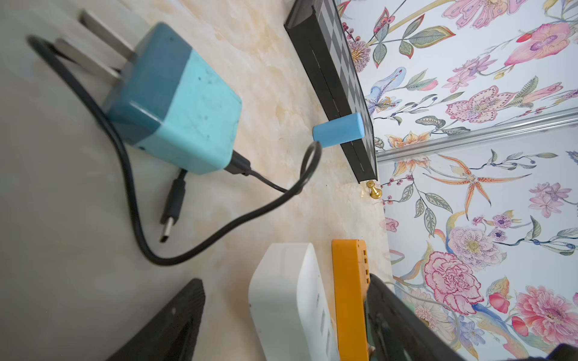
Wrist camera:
How far in front of the tool tip does the orange power strip near column 349, row 281 sit along the approach axis, ignoring sideways offset? Use a full sentence.
The remaining forward travel before the fingers are even with the orange power strip near column 349, row 281 is 9.3 cm.

Which side would I find the orange power strip near column 349, row 281 on relative to my fingers, left or right? Use a full sentence.
From the hand's current position, the orange power strip near column 349, row 281 is to the right.

